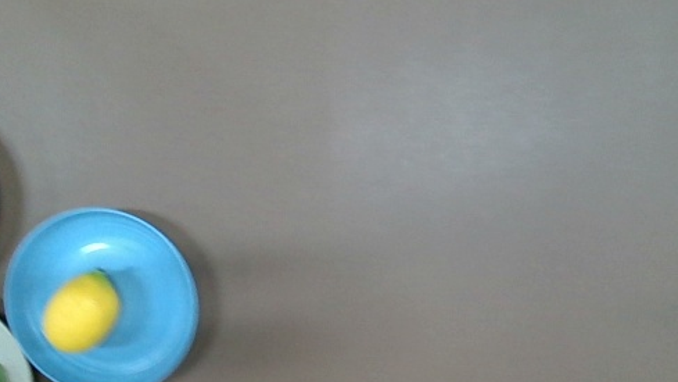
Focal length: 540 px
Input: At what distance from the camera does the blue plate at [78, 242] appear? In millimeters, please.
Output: 563
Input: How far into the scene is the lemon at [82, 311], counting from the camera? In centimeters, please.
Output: 50.9
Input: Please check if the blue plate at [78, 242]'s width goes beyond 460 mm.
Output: No.
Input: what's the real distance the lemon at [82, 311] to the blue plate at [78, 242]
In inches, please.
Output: 3.6
